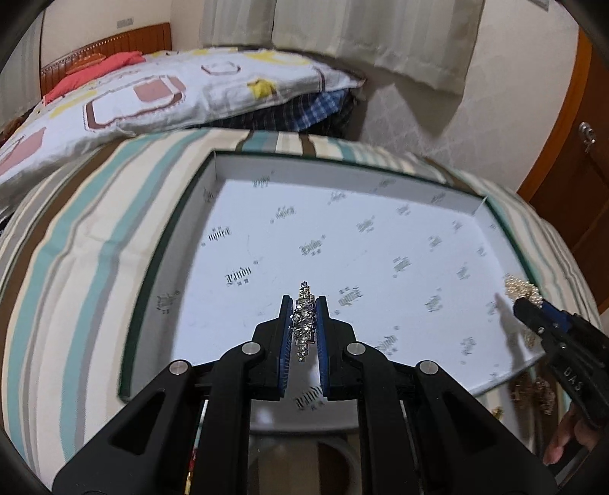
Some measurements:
shallower of the spot at pixel (x=287, y=143) and the spot at pixel (x=125, y=268) ... the spot at pixel (x=125, y=268)
sensor-to-shallow dark-green cardboard box near (x=167, y=243) distance ... 13.0 centimetres
the spot at pixel (x=336, y=135) distance to camera ... 93.4 centimetres
the slim silver rhinestone brooch near (x=303, y=316) range from camera ... 12.1 centimetres
